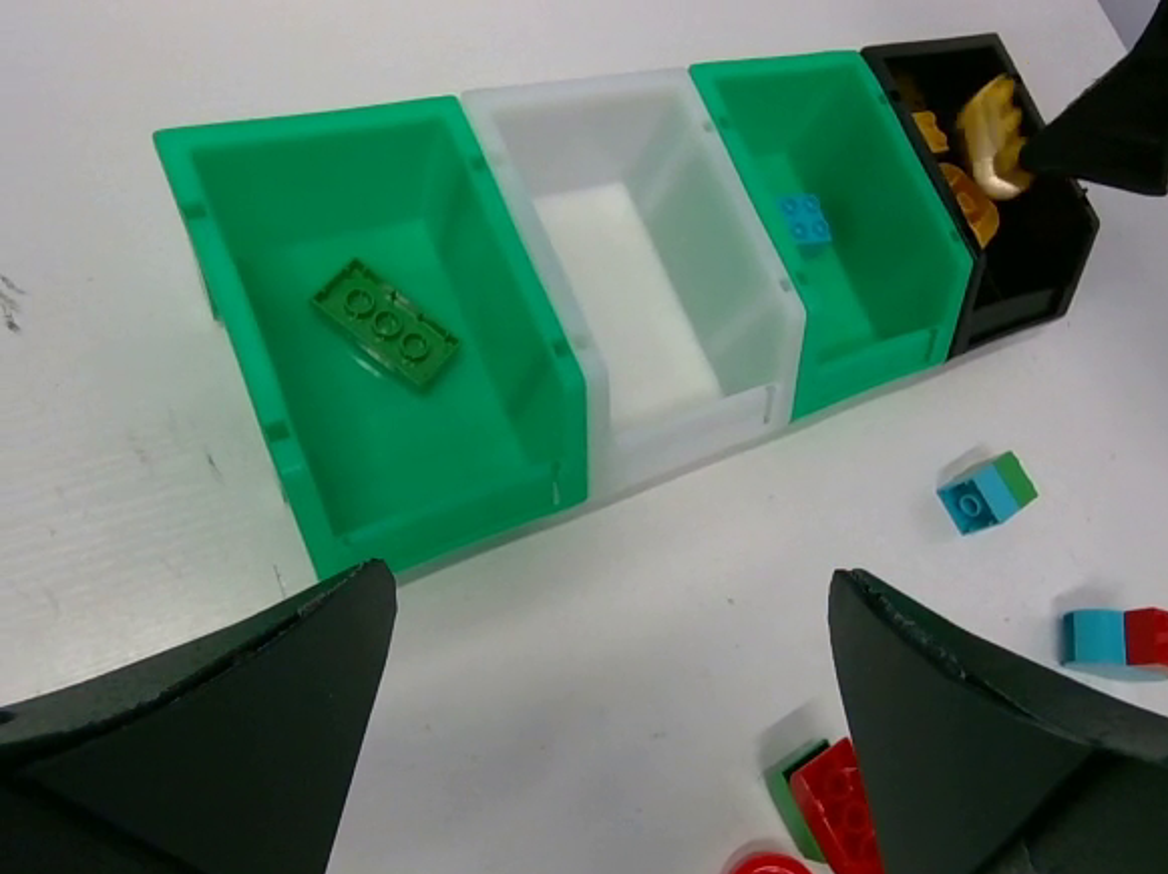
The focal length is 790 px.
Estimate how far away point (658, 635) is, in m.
0.39
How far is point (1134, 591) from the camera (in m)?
0.51
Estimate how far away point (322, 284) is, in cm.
37.1
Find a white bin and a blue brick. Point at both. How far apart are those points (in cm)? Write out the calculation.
White bin: at (658, 266), depth ≈ 44.4 cm
Blue brick: at (801, 209), depth ≈ 46.7 cm
Gap across the image ≈ 9.4 cm
Depth gap = 46.7 - 44.4 = 2.3 cm
Distance = √(gap across the image² + depth gap²) = √(9.4² + 2.3²) = 9.7 cm
